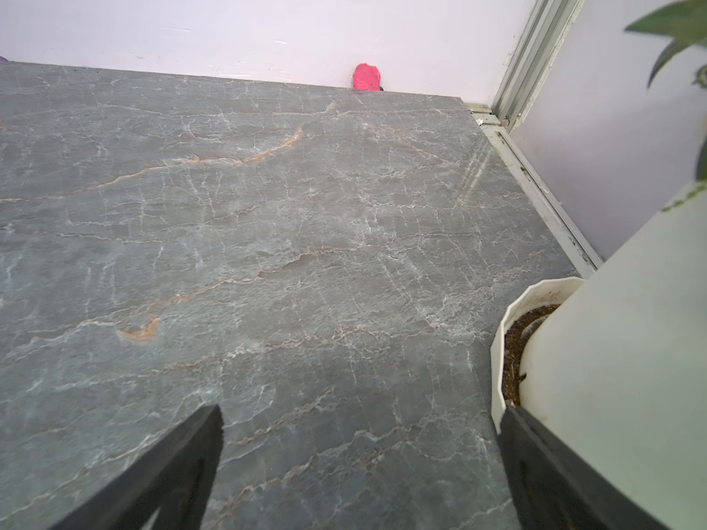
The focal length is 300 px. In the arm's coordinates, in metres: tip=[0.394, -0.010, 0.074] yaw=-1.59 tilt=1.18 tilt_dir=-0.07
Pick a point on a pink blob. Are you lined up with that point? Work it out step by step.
Pink blob: at (366, 77)
Going straight down, the gripper lands at: (343, 463)
Error right in the image ≈ 0.014 m
Error up in the image ≈ 0.393 m
Image right, in the arm's axes = (cos(yaw), sin(yaw)) = (cos(-1.59), sin(-1.59)) = (-0.019, -1.000)
Image up, in the arm's axes = (-sin(yaw), cos(yaw)) = (1.000, -0.019)
Move = error right × image right + error up × image up = 0.014 × (-0.019, -1.000) + 0.393 × (1.000, -0.019) = (0.393, -0.021) m
Target = tip + move = (0.394, -0.010) + (0.393, -0.021) = (0.787, -0.031) m
Distance to move = √(0.393² + (-0.021)²) = 0.394 m
Lined up (within 0.02 m)? 0.394 ≥ 0.02, so no
